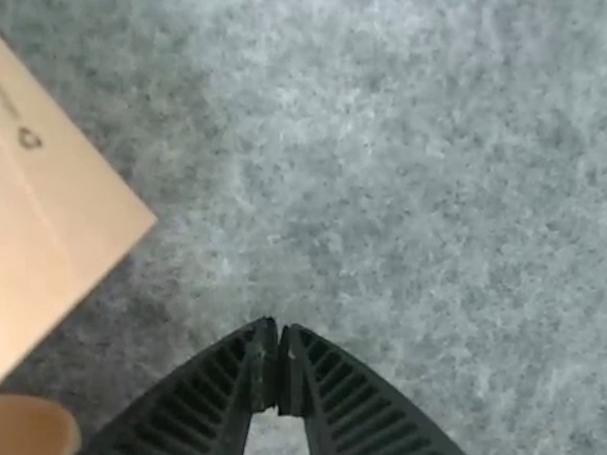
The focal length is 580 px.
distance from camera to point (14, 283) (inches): 2.9
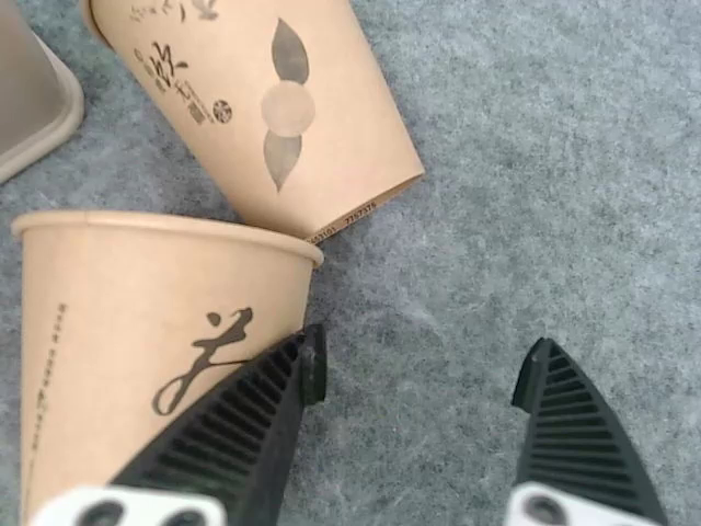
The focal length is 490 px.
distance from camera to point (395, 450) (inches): 6.4
